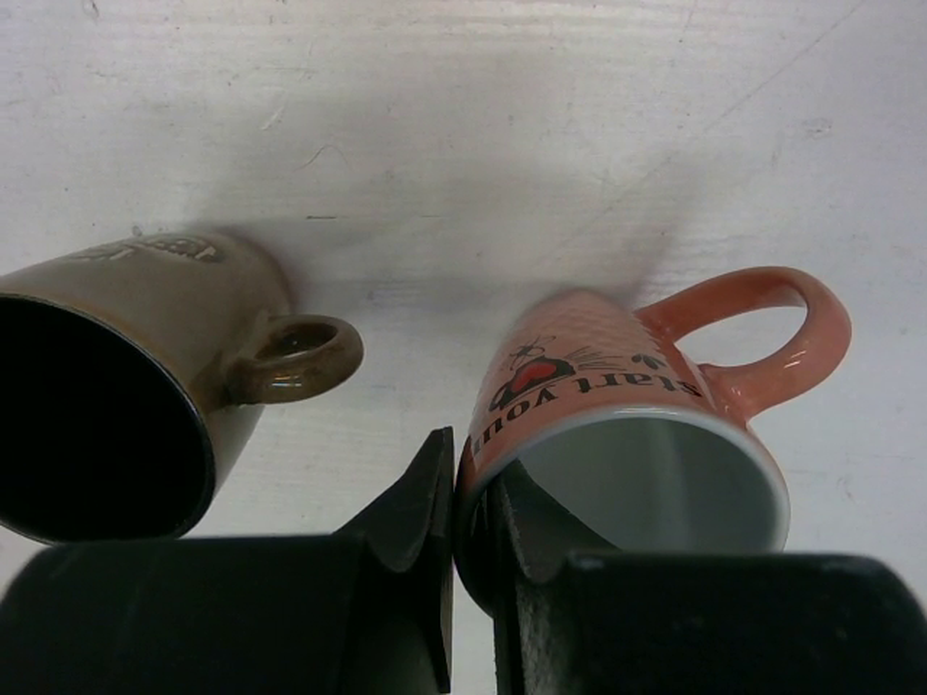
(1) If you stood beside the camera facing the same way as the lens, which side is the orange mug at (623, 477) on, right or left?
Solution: right
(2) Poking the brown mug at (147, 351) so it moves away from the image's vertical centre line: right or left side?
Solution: right
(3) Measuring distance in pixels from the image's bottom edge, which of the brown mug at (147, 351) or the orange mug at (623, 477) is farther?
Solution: the brown mug
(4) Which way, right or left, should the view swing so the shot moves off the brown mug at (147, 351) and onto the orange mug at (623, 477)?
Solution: right
